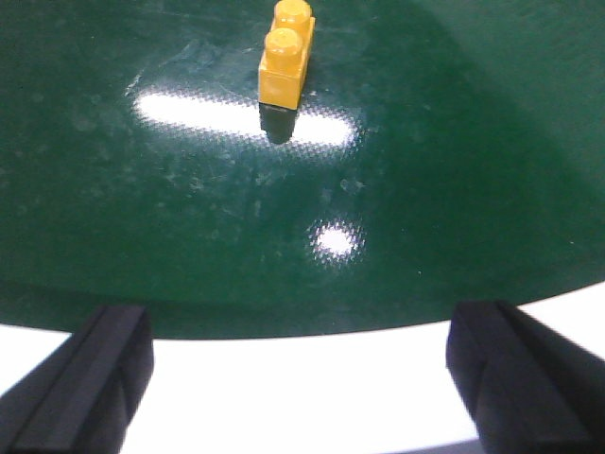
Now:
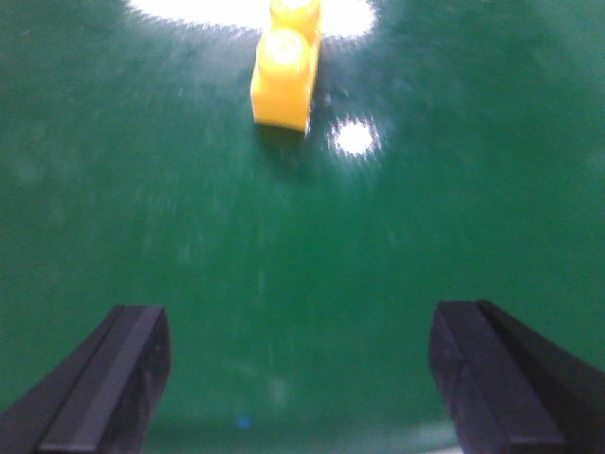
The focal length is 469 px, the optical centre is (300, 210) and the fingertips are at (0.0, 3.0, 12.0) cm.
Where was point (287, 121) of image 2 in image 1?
[283, 102]
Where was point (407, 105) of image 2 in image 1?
[371, 100]
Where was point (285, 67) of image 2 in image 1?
[285, 49]
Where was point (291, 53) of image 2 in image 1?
[290, 40]
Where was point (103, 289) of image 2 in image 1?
[134, 204]
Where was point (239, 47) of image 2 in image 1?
[249, 57]
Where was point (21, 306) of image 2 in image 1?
[66, 212]
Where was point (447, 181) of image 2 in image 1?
[400, 149]
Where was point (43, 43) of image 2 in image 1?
[104, 44]
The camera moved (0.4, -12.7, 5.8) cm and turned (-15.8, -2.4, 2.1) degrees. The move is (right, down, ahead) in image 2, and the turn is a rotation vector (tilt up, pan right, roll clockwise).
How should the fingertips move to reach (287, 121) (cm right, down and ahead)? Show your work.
Match in image 1: (283, 102)
Lens distortion: small
With the camera's turn undone = (283, 102) rotated by (15.8, 2.4, -2.1) degrees = (295, -47)
Disparity in y = -47 − 121 = -168 px
Pixels from centre = -47 − 210 = -257 px
Depth = (focal length × move down − pixels from centre × move ahead) ÷ disparity = (469 × (-12.7) − (-257) × 5.8) ÷ (-168) = (-5956.3 − (-1490.6)) ÷ (-168) = -4465.7 ÷ (-168) = 26.6 cm
Right of the camera = (x − centre x) × depth ÷ focal length = (287 − 300) × 26.6 ÷ 469 = -0.7 cm
Down from the camera = (y − centre y) × depth ÷ focal length = (121 − 210) × 26.6 ÷ 469 = -5.0 cm
Offset = (right, down, depth) − fingertips = (-0.7, -5.0, 26.6) − (0.0, 3.0, 12.0) = (-0.7, -8.0, 14.6) cm
Between the fingers? no
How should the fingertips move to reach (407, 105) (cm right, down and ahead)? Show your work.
Match in image 1: (371, 100)
Lens distortion: small
With the camera's turn undone = (371, 100) rotated by (15.8, 2.4, -2.1) degrees = (394, -55)
Disparity in y = -55 − 105 = -160 px
Pixels from centre = -55 − 210 = -265 px
Depth = (focal length × move down − pixels from centre × move ahead) ÷ disparity = (469 × (-12.7) − (-265) × 5.8) ÷ (-160) = (-5956.3 − (-1537)) ÷ (-160) = -4419.3 ÷ (-160) = 27.6 cm
Right of the camera = (x − centre x) × depth ÷ focal length = (407 − 300) × 27.6 ÷ 469 = 6.3 cm
Down from the camera = (y − centre y) × depth ÷ focal length = (105 − 210) × 27.6 ÷ 469 = -6.2 cm
Offset = (right, down, depth) − fingertips = (6.3, -6.2, 27.6) − (0.0, 3.0, 12.0) = (6.3, -9.2, 15.6) cm
Between the fingers? no
